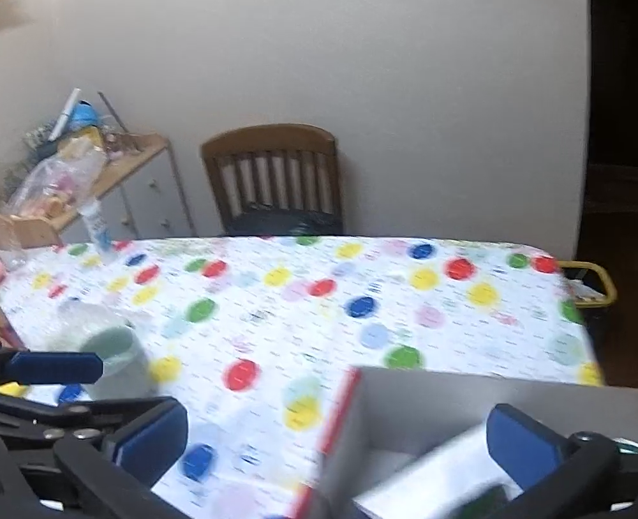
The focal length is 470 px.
| point (x=525, y=428) range from camera | 10 cm |
| the wooden chair seen at (x=273, y=174)–point (x=79, y=121) distance | 65 cm |
| lens-to-yellow-rimmed bin seen at (x=595, y=284) distance | 133 cm |
| viewer distance to point (x=16, y=313) | 73 cm |
| point (x=542, y=76) to the yellow-rimmed bin seen at (x=595, y=284) dist | 67 cm |
| farther one between the wooden chair seen at (x=273, y=174) and point (x=62, y=182) | the wooden chair seen at (x=273, y=174) |
| point (x=542, y=76) camera depth | 113 cm |
| point (x=304, y=296) vs point (x=79, y=121) farther | point (x=79, y=121) |
